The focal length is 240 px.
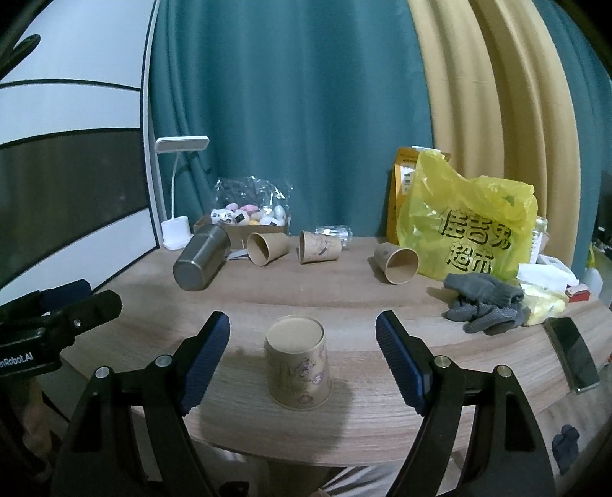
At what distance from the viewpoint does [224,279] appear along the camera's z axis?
0.452 meters

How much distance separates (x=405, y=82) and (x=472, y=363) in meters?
0.655

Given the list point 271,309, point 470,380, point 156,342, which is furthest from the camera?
point 271,309

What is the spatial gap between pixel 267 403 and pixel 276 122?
0.618 m

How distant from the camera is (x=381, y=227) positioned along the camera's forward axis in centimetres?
64.1

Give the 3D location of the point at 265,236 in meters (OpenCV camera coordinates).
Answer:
(-0.079, -0.031, 0.491)

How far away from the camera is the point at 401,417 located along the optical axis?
0.574ft

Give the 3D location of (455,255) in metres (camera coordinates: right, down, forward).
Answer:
(0.293, 0.009, 0.385)

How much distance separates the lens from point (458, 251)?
38.2 cm

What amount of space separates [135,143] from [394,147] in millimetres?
700

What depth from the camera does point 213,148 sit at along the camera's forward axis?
1.989 feet

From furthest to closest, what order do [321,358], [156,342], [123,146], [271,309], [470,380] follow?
[123,146] → [271,309] → [156,342] → [321,358] → [470,380]

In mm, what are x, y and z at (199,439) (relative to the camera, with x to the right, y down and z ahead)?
(-98, 179, 154)

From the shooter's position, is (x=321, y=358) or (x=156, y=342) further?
(x=156, y=342)

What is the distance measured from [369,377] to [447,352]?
113 mm

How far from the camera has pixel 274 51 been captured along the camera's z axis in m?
0.466

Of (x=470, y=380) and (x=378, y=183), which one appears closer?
(x=470, y=380)

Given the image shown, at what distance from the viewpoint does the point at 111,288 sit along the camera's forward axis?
15.86 inches

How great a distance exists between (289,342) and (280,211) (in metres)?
0.465

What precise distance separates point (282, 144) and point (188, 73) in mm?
373

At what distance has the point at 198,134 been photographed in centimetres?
58.2

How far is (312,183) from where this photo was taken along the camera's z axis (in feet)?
2.120
